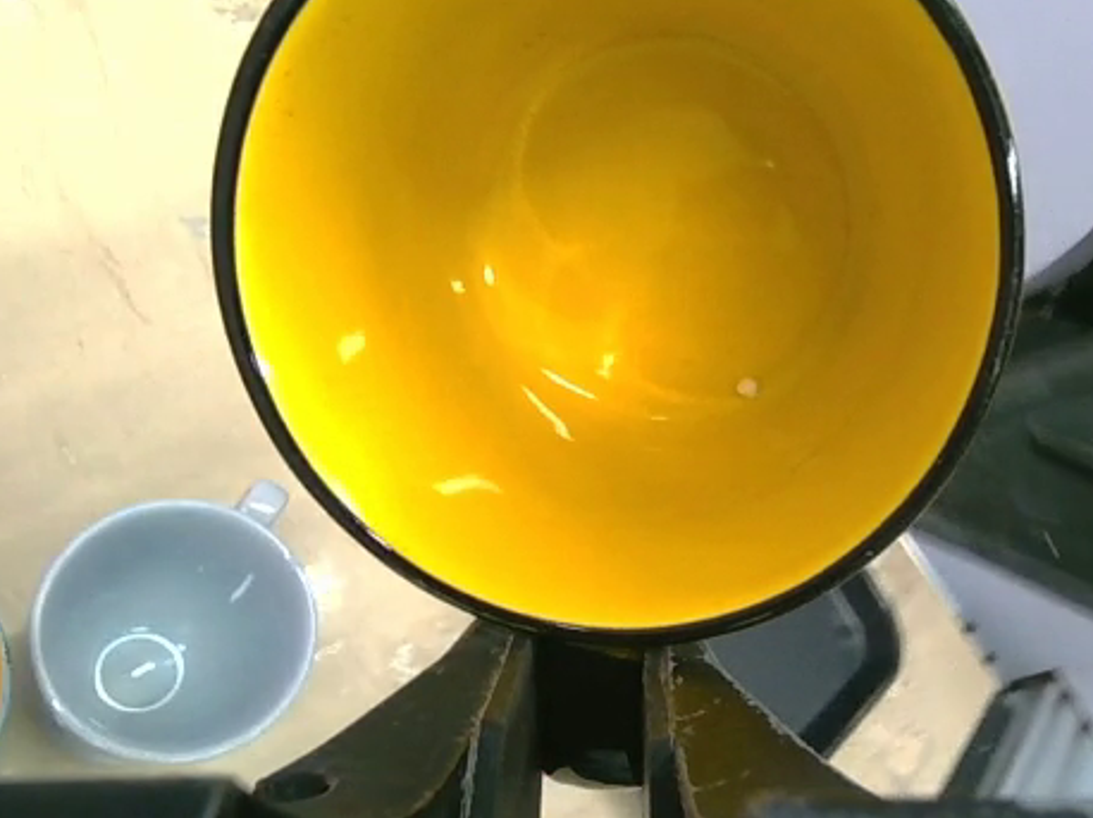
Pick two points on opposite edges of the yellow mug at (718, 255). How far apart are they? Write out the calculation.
Physical span ≈ 9.0 cm
Edges: (215, 255), (1020, 255)
Span in pixels = 1020 - 215 = 805 px
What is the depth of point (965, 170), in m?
0.103
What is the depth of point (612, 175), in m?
0.144
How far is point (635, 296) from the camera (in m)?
0.149
